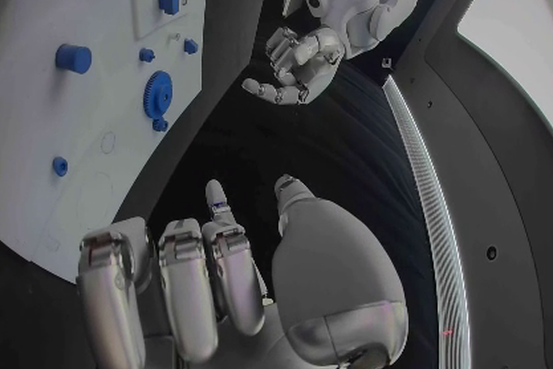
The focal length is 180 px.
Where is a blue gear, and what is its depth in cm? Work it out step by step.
Pixel: (158, 94)
Edge pixels: (157, 72), (157, 118)
Span in pixels = 118 - 72 = 46 px
Physical span ≈ 5.8 cm
Distance from the camera = focal length · physical span / span in pixels = 180 · 5.8 / 46 = 22.7 cm
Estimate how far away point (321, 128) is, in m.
1.25
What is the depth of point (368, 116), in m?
1.75
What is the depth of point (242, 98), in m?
1.07
